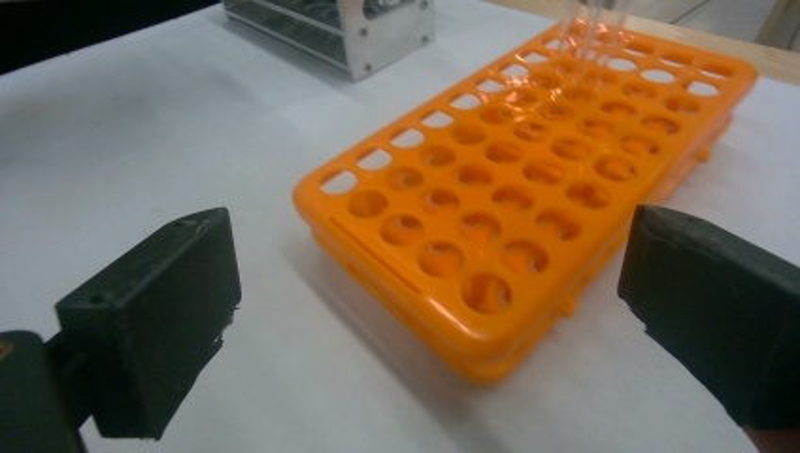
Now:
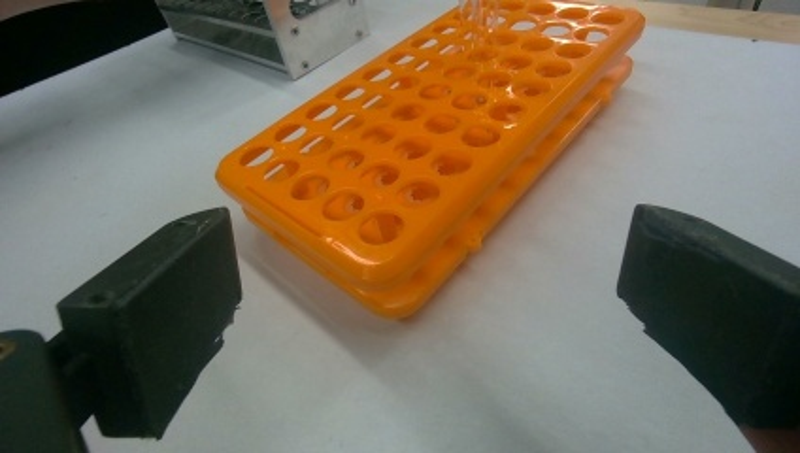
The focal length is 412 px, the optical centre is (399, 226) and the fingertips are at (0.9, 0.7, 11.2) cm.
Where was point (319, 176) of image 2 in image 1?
[412, 218]
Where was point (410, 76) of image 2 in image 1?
[501, 108]
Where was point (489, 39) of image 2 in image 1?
[586, 76]
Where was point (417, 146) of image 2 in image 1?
[519, 196]
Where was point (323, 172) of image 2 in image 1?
[416, 214]
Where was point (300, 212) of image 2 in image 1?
[395, 260]
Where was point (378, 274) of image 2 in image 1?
[485, 349]
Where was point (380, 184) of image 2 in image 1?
[480, 238]
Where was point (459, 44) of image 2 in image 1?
[552, 77]
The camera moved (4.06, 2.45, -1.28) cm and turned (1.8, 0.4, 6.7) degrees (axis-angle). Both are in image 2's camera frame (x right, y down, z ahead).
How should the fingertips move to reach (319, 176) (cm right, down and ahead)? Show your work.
Match in image 1: (412, 218)
Lens distortion: small
Corrected for the turn = (412, 218) rotated by (-1.8, -0.4, -6.7) degrees = (409, 230)
Disparity in x = 409 - 319 = 90 px
Pixels from centre = 409 - 399 = 10 px
Depth = (focal length · move right - pixels from centre · move ahead) / disparity = (412 · 4.06 - 10 · (-1.28)) / 90 = (1672.72 - (-12.8)) / 90 = 1685.52 / 90 = 18.7 cm
Right of the camera = (x - centre x) · depth / focal length = (319 - 399) · 18.7 / 412 = -3.6 cm
Down from the camera = (y - centre y) · depth / focal length = (176 - 226) · 18.7 / 412 = -2.3 cm
Offset = (right, down, depth) - fingertips = (-3.6, -2.3, 18.7) - (0.9, 0.7, 11.2) = (-4.5, -3.0, 7.5) cm
Would closing now pinch that exact spot? no
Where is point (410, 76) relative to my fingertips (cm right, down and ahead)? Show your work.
Match in image 1: (501, 108)
Lens distortion: small
Corrected for the turn = (501, 108) rotated by (-1.8, -0.4, -6.7) degrees = (484, 111)
Disparity in x = 484 - 410 = 74 px
Pixels from centre = 484 - 399 = 85 px
Depth = (focal length · move right - pixels from centre · move ahead) / disparity = (412 · 4.06 - 85 · (-1.28)) / 74 = (1672.72 - (-108.8)) / 74 = 1781.52 / 74 = 24.1 cm
Right of the camera = (x - centre x) · depth / focal length = (410 - 399) · 24.1 / 412 = 0.6 cm
Down from the camera = (y - centre y) · depth / focal length = (76 - 226) · 24.1 / 412 = -8.8 cm
Offset = (right, down, depth) - fingertips = (0.6, -8.8, 24.1) - (0.9, 0.7, 11.2) = (-0.3, -9.5, 12.9) cm
Would closing now pinch that exact spot? no
